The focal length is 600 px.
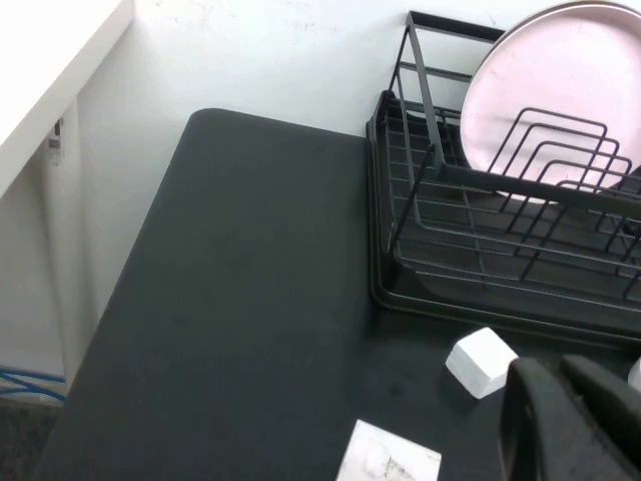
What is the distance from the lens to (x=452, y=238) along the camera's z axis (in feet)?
1.81

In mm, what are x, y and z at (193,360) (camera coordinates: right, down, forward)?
(-84, 76, 413)

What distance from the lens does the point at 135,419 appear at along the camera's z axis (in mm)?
370

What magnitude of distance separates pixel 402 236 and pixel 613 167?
236 mm

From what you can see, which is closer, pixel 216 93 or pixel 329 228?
pixel 329 228

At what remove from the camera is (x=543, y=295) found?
506 millimetres

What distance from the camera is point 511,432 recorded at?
0.351ft

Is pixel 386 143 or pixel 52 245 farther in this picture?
pixel 52 245

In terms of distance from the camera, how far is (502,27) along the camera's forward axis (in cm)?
65.6

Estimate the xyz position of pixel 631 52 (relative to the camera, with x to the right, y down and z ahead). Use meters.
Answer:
(0.282, -0.177, 0.547)

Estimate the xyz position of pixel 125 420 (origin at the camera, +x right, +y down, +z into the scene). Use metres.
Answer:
(-0.116, 0.104, 0.368)

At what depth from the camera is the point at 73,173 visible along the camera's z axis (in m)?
0.74

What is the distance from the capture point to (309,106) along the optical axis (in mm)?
718

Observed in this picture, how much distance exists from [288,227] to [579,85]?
300 millimetres

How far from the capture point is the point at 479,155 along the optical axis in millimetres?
599

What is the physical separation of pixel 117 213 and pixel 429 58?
45.3 centimetres

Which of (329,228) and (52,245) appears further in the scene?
(52,245)

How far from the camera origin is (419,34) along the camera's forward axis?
2.194 feet

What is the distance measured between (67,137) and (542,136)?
52.1 centimetres

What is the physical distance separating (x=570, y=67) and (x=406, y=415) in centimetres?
35.8

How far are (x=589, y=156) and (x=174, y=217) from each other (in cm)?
40.4

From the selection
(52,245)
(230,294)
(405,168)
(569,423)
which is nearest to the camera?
(569,423)

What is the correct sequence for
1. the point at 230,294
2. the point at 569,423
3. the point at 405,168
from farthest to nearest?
the point at 405,168 → the point at 230,294 → the point at 569,423
